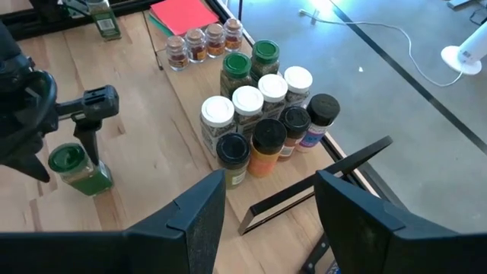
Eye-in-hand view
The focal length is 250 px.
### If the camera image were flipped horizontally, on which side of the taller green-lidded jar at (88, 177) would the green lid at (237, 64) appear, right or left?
left

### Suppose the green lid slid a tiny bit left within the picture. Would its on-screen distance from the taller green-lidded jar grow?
no

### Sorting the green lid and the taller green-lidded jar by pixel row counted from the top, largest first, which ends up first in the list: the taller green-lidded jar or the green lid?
the taller green-lidded jar

